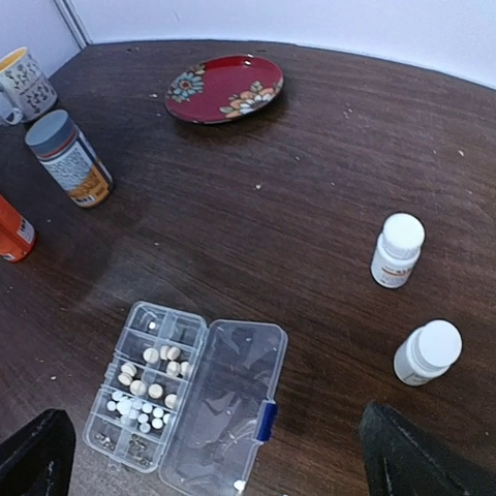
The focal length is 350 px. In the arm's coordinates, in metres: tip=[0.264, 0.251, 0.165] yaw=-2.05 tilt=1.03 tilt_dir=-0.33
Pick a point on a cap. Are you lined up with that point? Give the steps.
Cap: pixel (403, 237)
Where the gripper would land if lowered straight down: (267, 443)
Error right in the image ≈ 0.107 m
Error up in the image ≈ 0.115 m
Image right, in the arm's axes = (cos(yaw), sin(yaw)) = (cos(-2.05), sin(-2.05)) = (-0.461, -0.887)
Image up, in the arm's axes = (-sin(yaw), cos(yaw)) = (0.887, -0.461)
Move = error right × image right + error up × image up = 0.107 × (-0.461, -0.887) + 0.115 × (0.887, -0.461) = (0.053, -0.148) m
Goal = tip + move = (0.264, 0.251) + (0.053, -0.148) = (0.317, 0.103) m
Length of the move = √(0.053² + (-0.148)²) = 0.157 m
Lined up (within 0.02 m)? 0.157 ≥ 0.02, so no
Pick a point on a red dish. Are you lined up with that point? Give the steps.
Red dish: pixel (221, 90)
Where the gripper would land if lowered straight down: (267, 443)
Error right in the image ≈ -0.019 m
Error up in the image ≈ 0.408 m
Image right, in the arm's axes = (cos(yaw), sin(yaw)) = (cos(-2.05), sin(-2.05)) = (-0.461, -0.887)
Image up, in the arm's axes = (-sin(yaw), cos(yaw)) = (0.887, -0.461)
Move = error right × image right + error up × image up = -0.019 × (-0.461, -0.887) + 0.408 × (0.887, -0.461) = (0.371, -0.171) m
Goal = tip + move = (0.264, 0.251) + (0.371, -0.171) = (0.635, 0.080) m
Length of the move = √(0.371² + (-0.171)²) = 0.409 m
Lined up (within 0.02 m)? 0.409 ≥ 0.02, so no
